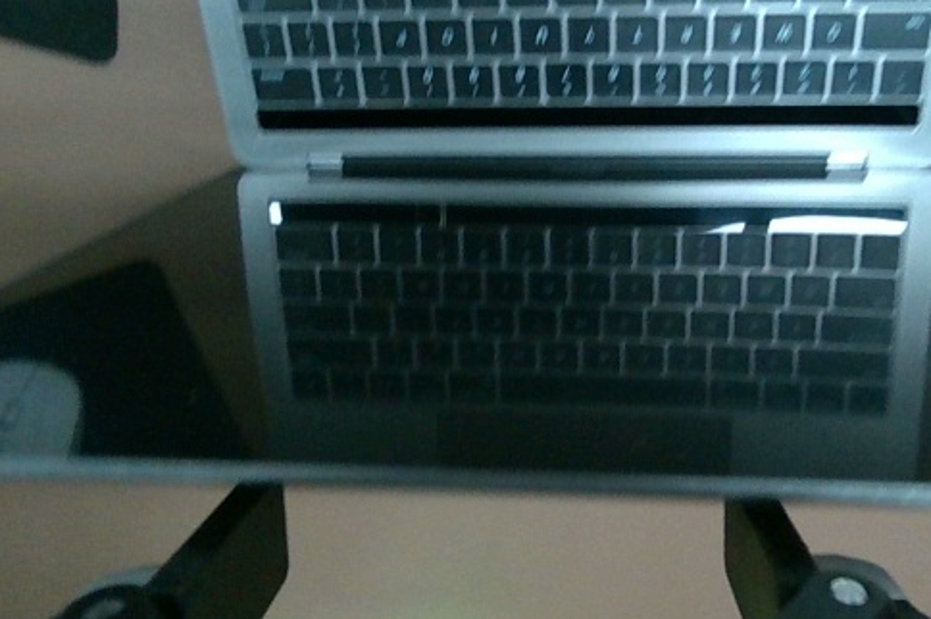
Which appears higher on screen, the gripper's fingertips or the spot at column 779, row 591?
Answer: the gripper's fingertips
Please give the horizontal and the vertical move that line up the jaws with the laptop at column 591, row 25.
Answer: right by 24 mm, then up by 121 mm
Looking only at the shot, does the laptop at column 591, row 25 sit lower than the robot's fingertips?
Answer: no
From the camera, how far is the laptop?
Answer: around 290 mm
